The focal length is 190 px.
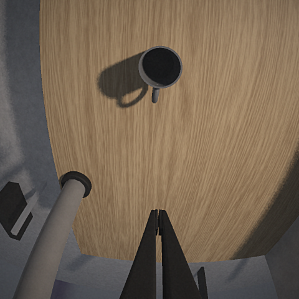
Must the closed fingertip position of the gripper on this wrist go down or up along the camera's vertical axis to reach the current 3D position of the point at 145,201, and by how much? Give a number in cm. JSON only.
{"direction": "down", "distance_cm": 11.3}

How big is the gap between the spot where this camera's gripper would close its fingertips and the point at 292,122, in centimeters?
49.7

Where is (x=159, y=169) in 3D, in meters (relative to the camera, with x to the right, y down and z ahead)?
(0.027, 0.052, 0.487)

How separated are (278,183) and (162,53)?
1.716ft

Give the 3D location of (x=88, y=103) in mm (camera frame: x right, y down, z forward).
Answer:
(-135, -103, 400)

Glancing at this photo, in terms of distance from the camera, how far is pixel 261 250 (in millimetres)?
733

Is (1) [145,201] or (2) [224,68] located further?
(1) [145,201]

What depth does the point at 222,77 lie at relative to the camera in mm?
366

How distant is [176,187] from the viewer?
1.696ft

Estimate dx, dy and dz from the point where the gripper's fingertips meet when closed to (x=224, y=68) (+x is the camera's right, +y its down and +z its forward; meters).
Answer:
(0.154, -0.210, 0.245)

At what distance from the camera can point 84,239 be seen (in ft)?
2.201

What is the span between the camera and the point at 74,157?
47.3 cm

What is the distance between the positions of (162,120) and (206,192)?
10.05 inches

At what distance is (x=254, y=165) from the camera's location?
0.478 metres

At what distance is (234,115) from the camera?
0.408 m

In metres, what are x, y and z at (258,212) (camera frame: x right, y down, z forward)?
(0.394, 0.225, 0.580)

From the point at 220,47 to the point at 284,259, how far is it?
903 mm

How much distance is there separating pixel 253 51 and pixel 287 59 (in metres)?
0.100

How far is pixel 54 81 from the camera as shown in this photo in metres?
0.372

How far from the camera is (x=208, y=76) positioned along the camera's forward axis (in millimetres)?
367

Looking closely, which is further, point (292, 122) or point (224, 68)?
point (292, 122)

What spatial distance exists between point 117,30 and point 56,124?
26.4 cm

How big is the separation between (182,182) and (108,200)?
22.6 centimetres
